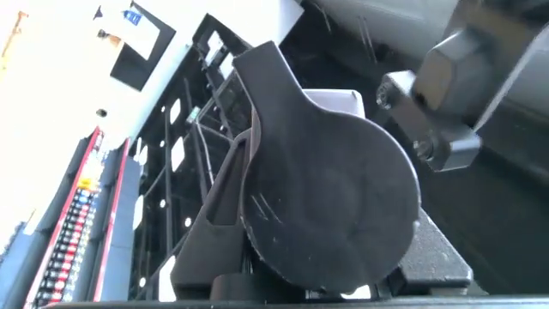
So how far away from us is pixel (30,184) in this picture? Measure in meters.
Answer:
0.750 m
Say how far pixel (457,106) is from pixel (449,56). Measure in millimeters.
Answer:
32 mm
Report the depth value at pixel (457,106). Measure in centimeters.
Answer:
17.8 cm
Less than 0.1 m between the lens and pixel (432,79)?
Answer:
no
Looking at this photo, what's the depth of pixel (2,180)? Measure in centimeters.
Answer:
71.6 cm
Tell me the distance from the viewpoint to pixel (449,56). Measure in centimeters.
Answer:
16.8 cm
